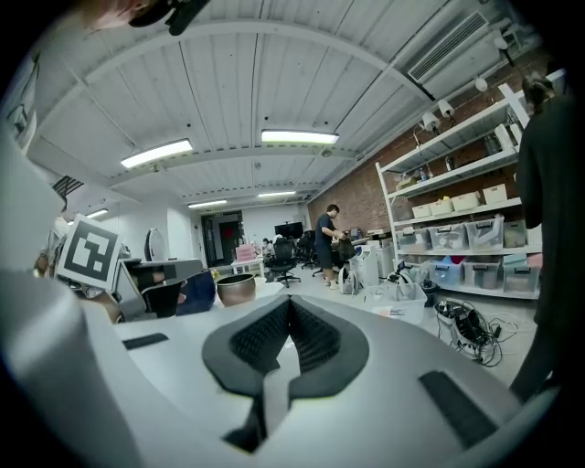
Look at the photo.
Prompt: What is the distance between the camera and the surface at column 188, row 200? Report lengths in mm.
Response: approx. 3713 mm

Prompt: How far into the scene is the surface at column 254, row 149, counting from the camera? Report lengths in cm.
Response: approx. 236 cm

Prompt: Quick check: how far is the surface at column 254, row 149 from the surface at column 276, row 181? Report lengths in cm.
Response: approx. 184 cm

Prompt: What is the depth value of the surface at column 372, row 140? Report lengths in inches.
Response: approx. 99 in

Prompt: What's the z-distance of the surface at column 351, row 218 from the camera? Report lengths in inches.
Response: approx. 143 in

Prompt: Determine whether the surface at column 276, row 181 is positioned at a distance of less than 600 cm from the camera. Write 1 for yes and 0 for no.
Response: 1

